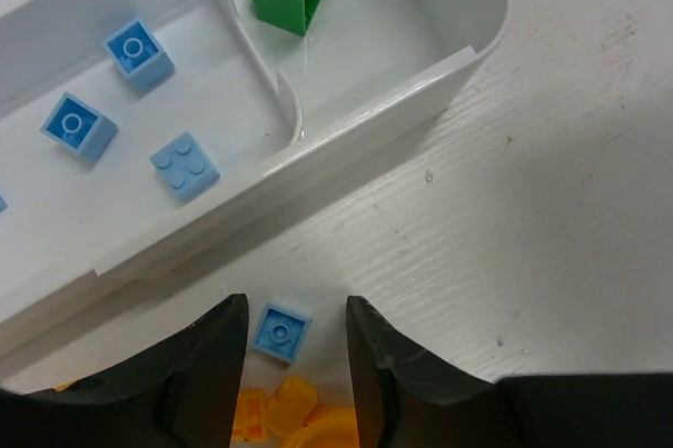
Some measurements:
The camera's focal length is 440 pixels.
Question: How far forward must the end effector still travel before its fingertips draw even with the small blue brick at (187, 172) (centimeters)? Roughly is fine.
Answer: 3 centimeters

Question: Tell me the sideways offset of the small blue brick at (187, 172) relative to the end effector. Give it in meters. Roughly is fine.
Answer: left: 0.04 meters

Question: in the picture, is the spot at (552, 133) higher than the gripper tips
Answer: yes

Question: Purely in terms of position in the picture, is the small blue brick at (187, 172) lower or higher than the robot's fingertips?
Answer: higher

